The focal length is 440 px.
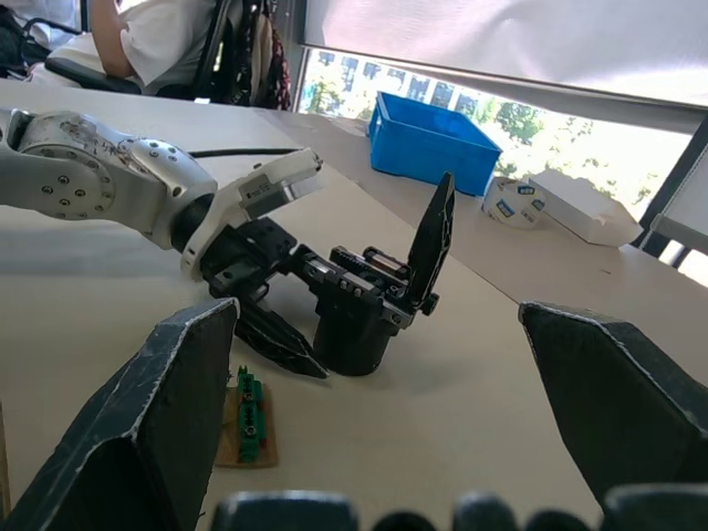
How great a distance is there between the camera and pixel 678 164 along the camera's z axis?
0.654m

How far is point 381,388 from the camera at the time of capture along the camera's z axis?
0.841 ft

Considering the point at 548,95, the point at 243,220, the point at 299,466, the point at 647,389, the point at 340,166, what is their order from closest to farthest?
the point at 647,389
the point at 299,466
the point at 243,220
the point at 340,166
the point at 548,95

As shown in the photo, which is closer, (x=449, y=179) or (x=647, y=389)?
(x=647, y=389)

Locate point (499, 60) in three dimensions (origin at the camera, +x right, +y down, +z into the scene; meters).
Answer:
(0.315, -0.439, 0.933)

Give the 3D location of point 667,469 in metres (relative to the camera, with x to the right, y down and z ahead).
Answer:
(0.045, 0.030, 0.061)

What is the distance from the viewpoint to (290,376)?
0.821 feet

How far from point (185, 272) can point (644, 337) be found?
0.829 ft

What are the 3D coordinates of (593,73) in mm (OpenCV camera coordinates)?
(463, -365, 826)

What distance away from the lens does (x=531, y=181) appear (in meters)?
0.630

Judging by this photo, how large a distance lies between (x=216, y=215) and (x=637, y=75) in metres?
0.860

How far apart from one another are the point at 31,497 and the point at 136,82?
1.271m

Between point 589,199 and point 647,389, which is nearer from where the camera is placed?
point 647,389

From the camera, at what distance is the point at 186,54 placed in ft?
3.824

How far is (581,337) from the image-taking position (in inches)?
3.15

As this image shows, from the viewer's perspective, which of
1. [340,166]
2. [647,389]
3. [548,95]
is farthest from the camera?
[548,95]

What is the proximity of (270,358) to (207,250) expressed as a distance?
0.077 m

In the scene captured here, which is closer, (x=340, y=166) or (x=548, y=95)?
(x=340, y=166)

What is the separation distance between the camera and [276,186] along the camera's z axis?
0.256 metres

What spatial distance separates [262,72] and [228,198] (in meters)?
1.194

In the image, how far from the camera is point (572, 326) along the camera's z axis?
83 mm

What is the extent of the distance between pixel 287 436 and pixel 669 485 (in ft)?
0.603

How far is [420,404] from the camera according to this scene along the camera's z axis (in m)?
0.251
